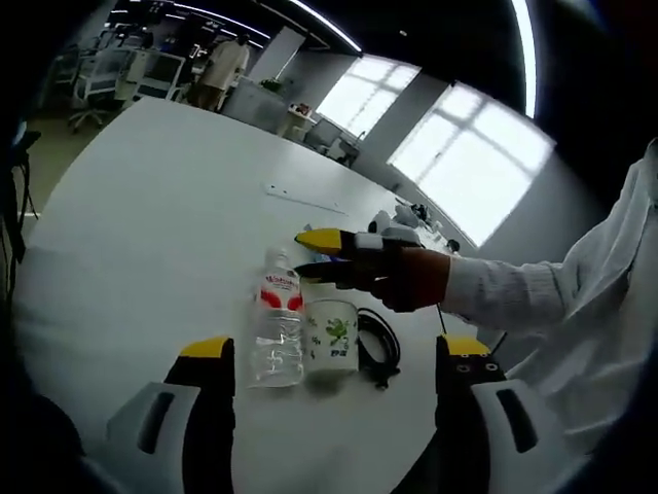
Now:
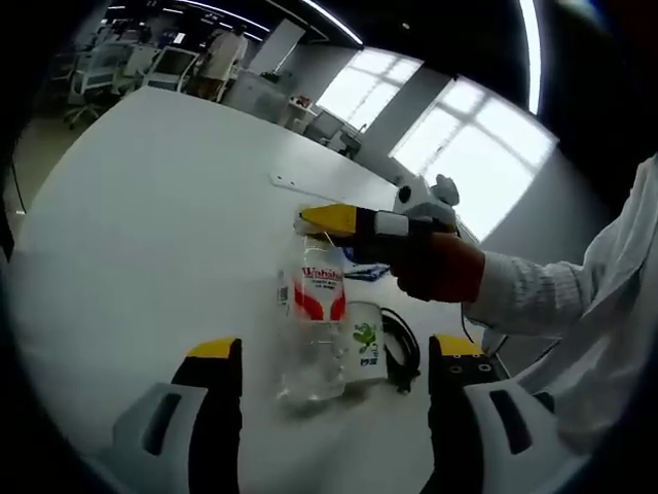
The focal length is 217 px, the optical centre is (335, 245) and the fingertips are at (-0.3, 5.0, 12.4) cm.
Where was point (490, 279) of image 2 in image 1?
[461, 279]
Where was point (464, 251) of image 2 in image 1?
[428, 260]
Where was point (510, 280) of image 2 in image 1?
[480, 280]
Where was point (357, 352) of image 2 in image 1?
[328, 344]
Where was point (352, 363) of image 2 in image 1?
[322, 354]
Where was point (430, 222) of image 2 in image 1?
[398, 240]
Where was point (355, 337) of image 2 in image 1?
[327, 330]
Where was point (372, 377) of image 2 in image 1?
[342, 367]
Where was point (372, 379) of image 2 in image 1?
[342, 370]
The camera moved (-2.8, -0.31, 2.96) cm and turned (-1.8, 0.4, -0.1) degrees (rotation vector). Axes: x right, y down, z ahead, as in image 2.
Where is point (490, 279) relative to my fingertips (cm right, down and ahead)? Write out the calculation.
In image 1: (461, 279)
Lens distortion: too large to triangulate
Depth ≈ 20.0 cm
Right of the camera ≈ 17.8 cm
Down from the camera ≈ 3.9 cm
From the fingertips = (right, down, depth) - fingertips = (17.8, 3.9, 20.0) - (-0.3, 5.0, 12.4) = (18.1, -1.1, 7.6) cm
Would closing now pinch that exact spot? no
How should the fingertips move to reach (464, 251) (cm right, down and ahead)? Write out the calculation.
In image 1: (428, 260)
Lens distortion: too large to triangulate
Depth ≈ 20.8 cm
Right of the camera ≈ 14.0 cm
Down from the camera ≈ 0.7 cm
From the fingertips = (right, down, depth) - fingertips = (14.0, 0.7, 20.8) - (-0.3, 5.0, 12.4) = (14.3, -4.3, 8.4) cm
Would closing now pinch that exact spot? no
